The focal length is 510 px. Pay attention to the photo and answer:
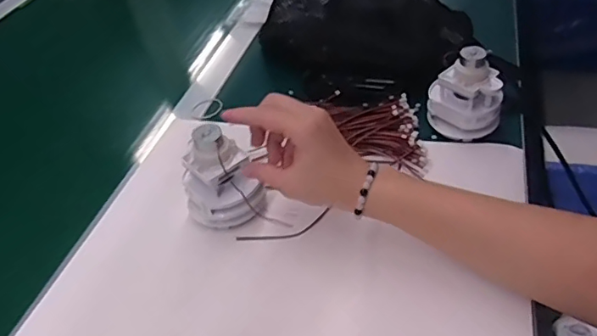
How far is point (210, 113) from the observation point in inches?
23.25

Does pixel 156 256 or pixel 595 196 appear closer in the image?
pixel 156 256

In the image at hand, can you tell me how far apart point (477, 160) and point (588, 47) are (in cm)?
155.0

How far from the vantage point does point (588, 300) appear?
0.317 m

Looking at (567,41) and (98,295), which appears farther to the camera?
(567,41)

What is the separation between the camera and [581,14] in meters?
1.687

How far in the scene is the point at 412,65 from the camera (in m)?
0.559

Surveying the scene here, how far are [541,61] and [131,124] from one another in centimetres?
141.6

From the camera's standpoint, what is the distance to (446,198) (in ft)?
1.191

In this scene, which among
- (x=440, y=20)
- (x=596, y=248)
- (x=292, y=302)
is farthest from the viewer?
(x=440, y=20)

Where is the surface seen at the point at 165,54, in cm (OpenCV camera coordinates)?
(-37.1, -31.7, 147.6)

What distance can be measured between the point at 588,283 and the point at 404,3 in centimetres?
35.1

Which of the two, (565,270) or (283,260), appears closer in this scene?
(565,270)

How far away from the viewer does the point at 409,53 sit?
0.557 m

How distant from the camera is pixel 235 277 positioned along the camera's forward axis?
418mm

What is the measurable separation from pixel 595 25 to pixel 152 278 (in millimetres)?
1795

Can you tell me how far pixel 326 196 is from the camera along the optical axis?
397 mm

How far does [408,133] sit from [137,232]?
10.63 inches

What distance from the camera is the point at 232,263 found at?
42.8 cm

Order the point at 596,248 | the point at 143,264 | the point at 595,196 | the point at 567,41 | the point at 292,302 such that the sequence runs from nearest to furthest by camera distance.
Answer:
the point at 596,248 → the point at 292,302 → the point at 143,264 → the point at 595,196 → the point at 567,41

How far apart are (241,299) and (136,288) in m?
0.088

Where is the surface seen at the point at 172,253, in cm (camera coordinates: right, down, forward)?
(-10.6, 7.2, 43.8)

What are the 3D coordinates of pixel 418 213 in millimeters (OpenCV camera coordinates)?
(89, 34, 372)
